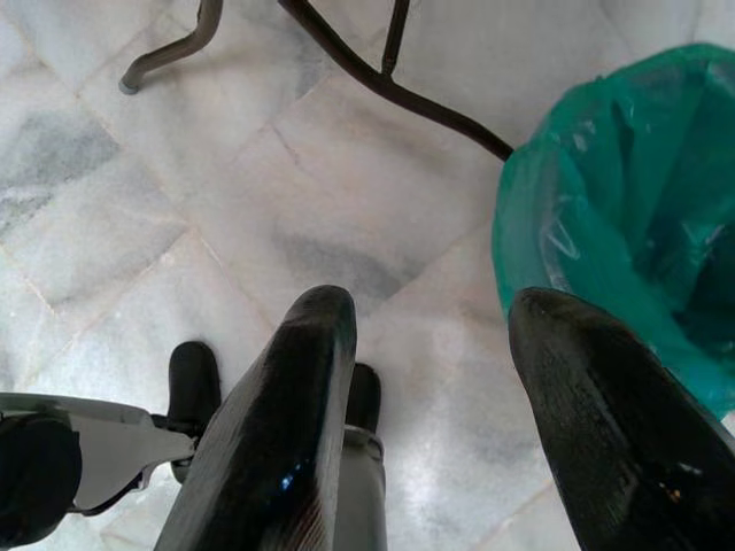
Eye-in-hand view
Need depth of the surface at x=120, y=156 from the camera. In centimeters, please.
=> 71 centimeters
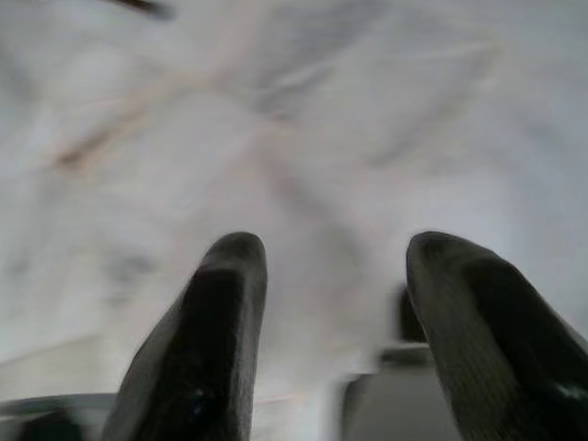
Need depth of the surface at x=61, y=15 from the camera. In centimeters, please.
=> 82 centimeters
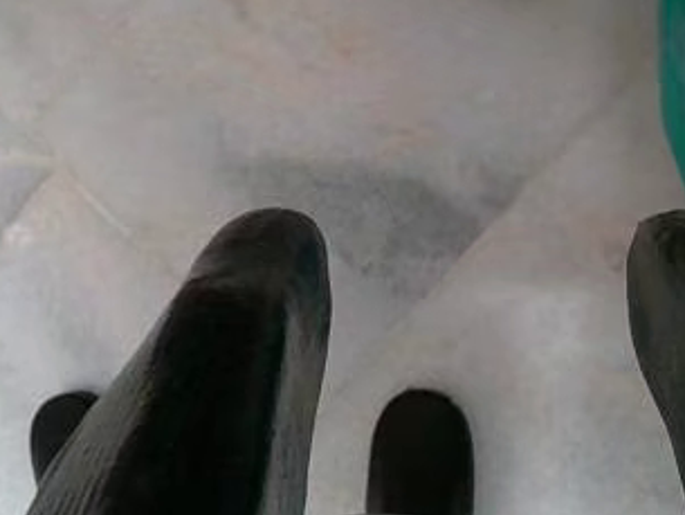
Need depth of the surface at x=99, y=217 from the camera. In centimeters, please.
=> 68 centimeters
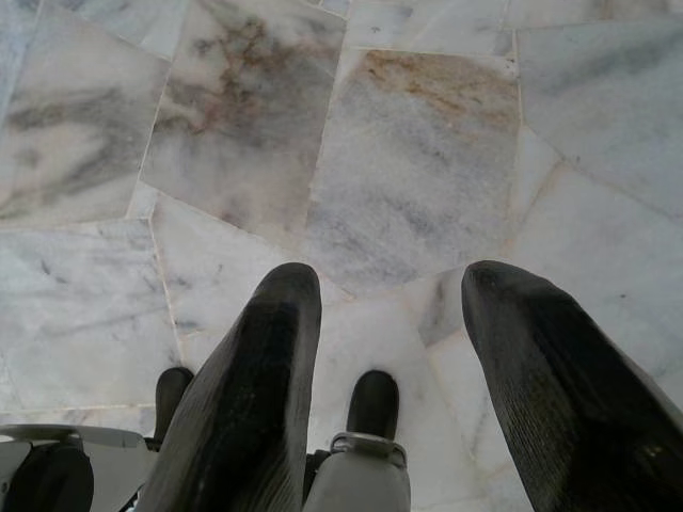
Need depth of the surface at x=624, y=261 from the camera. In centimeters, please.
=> 66 centimeters
